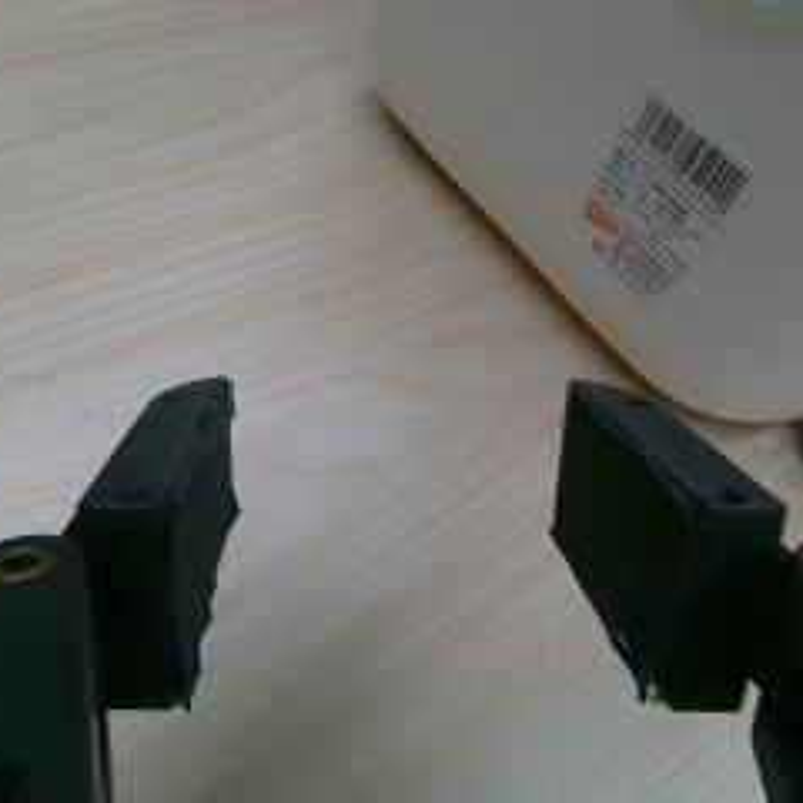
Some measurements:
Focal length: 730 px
Question: Does a 60 mm opening suffice to grasp the paper barcode label at pixel column 670, row 192 across its width?
Answer: Yep

Question: What depth would a depth sensor at the camera report for the paper barcode label at pixel column 670, row 192? In millimetres, please.
Answer: Approx. 139 mm

